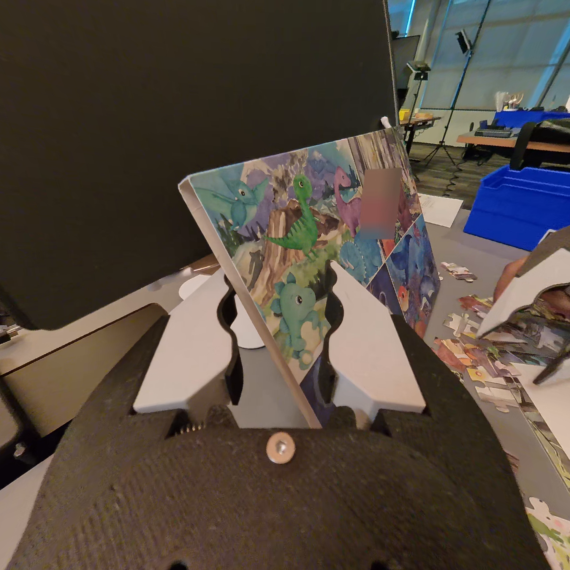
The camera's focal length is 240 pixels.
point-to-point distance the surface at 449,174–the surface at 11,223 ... 184.0 inches
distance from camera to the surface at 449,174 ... 142.4 inches
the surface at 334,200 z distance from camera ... 6.9 inches
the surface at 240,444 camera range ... 2.0 inches
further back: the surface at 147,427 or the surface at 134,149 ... the surface at 134,149
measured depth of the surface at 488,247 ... 17.8 inches
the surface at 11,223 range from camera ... 3.3 inches
